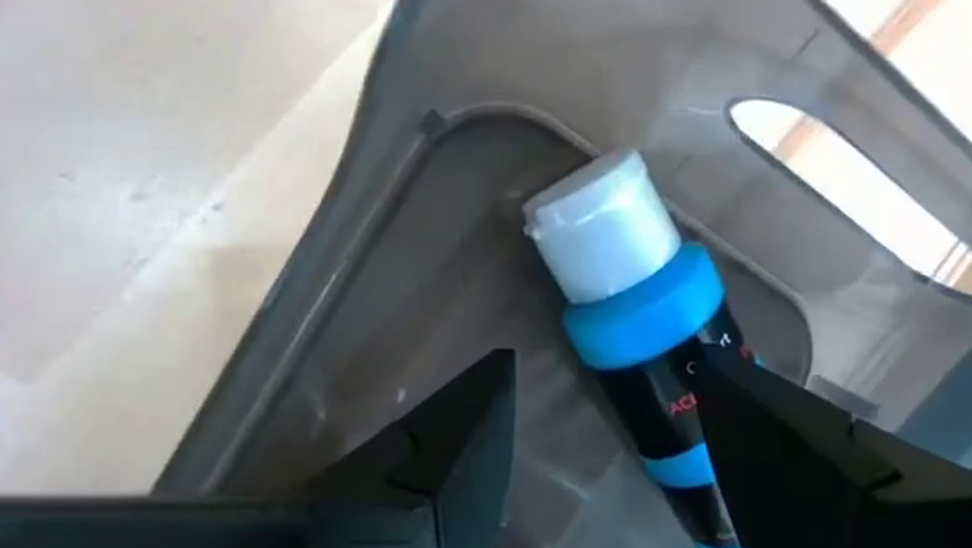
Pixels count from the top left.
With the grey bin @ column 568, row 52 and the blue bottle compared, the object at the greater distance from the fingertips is the grey bin.
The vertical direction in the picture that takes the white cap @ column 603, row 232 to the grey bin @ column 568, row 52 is up.
